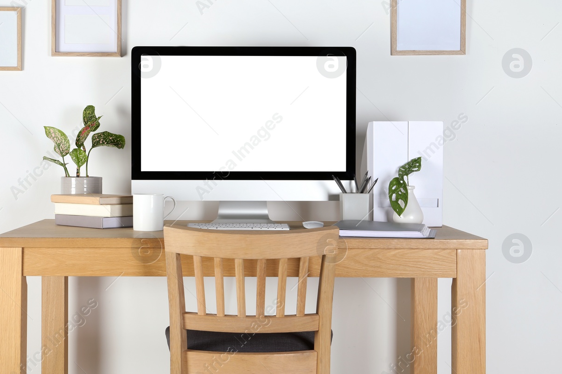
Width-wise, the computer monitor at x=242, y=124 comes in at 0.7 meters.
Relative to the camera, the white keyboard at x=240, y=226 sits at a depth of 1.6 meters.
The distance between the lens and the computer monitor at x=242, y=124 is 1.7 meters.
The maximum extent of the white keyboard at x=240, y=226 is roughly 0.3 meters.
